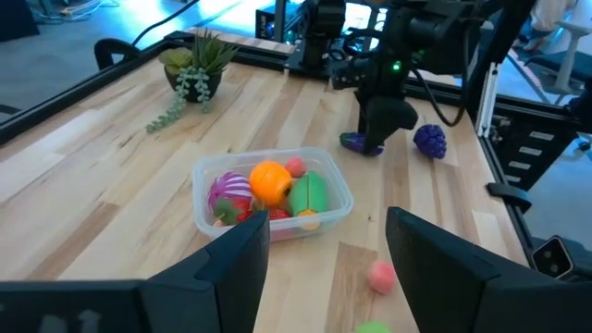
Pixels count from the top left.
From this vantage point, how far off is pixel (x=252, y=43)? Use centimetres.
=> About 81.7 cm from the camera.
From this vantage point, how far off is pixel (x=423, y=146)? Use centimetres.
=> About 50.0 cm from the camera.
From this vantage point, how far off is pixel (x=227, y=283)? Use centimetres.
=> About 6.3 cm from the camera.
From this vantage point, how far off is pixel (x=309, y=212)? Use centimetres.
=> About 33.1 cm from the camera.
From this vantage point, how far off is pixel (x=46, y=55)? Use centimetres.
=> About 266.6 cm from the camera.
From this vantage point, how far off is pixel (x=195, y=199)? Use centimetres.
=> About 31.7 cm from the camera.
